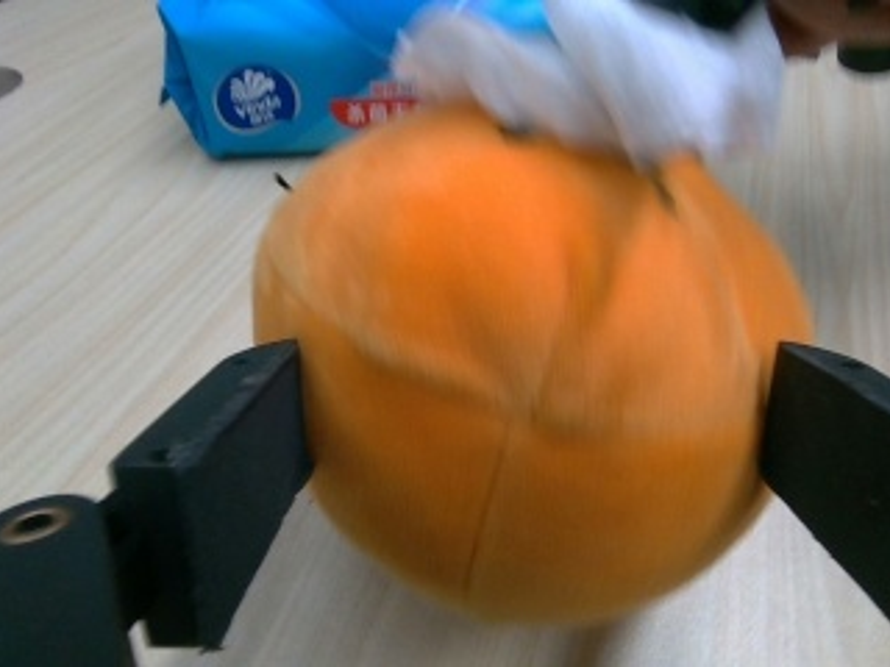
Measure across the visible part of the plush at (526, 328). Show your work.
True size: about 6.9 cm
Edges: (464, 608), (566, 149)
Size in pixels = sqrt((566 - 464)^2 + (608 - 149)^2) = 470 px
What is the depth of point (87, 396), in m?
0.196
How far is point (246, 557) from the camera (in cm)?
7.2
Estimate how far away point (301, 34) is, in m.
0.246
